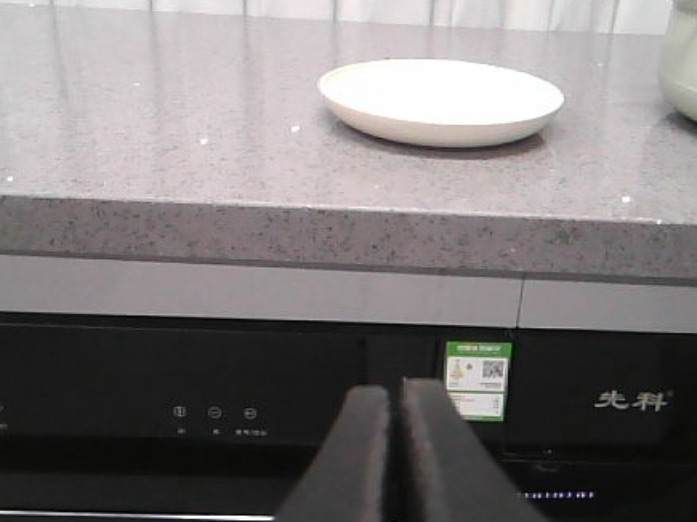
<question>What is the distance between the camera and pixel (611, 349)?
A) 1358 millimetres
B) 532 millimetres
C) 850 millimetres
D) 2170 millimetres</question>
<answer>B)</answer>
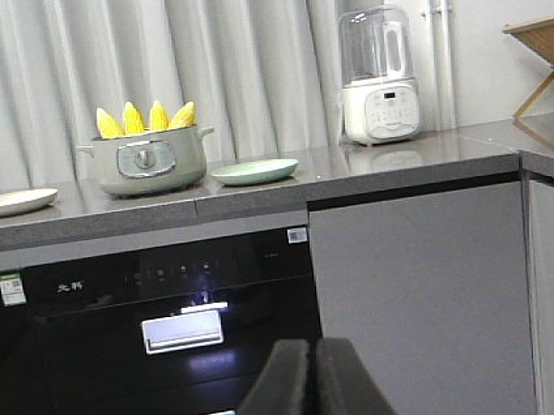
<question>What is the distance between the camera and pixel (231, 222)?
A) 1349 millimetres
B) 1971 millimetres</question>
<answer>A)</answer>
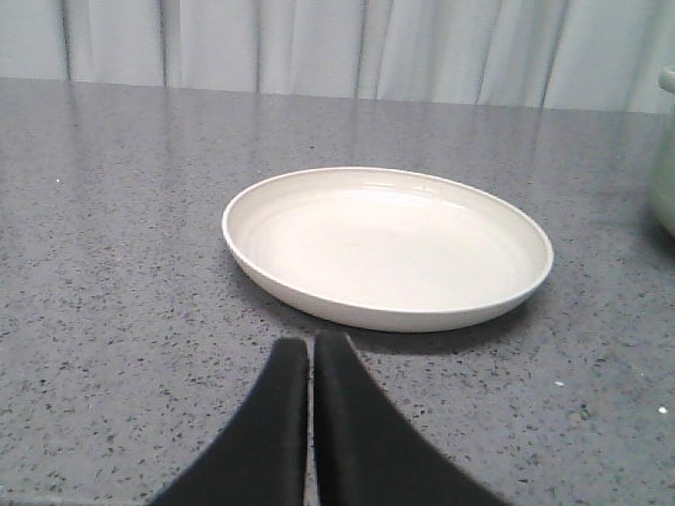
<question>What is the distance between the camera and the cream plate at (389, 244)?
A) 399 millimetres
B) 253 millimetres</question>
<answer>A)</answer>
